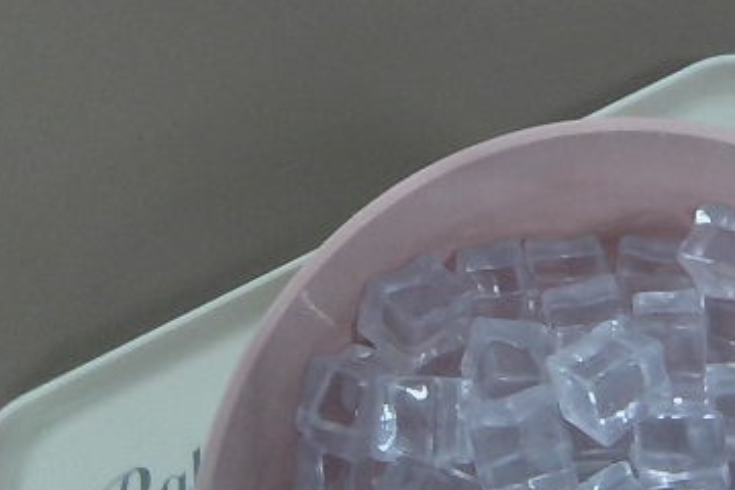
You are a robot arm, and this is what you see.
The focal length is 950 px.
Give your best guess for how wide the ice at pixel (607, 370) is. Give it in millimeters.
31 mm

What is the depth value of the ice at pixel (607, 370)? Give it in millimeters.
247 mm

